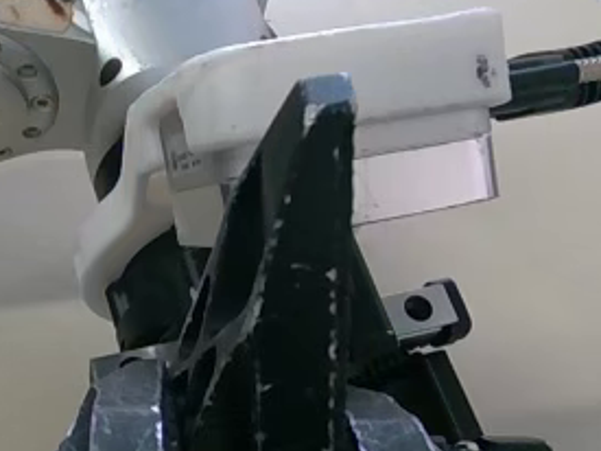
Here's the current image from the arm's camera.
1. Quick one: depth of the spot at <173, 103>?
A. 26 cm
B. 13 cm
B
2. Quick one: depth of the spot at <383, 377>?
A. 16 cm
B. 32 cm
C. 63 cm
A
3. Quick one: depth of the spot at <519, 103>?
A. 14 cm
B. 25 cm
A
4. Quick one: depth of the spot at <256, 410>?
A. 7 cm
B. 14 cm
A
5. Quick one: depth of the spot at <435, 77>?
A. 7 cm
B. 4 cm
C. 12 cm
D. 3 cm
C
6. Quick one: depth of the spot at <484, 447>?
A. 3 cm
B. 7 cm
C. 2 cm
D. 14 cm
D
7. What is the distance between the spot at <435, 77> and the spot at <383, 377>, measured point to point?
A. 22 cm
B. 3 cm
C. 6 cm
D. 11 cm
C
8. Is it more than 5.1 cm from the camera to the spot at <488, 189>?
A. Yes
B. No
A
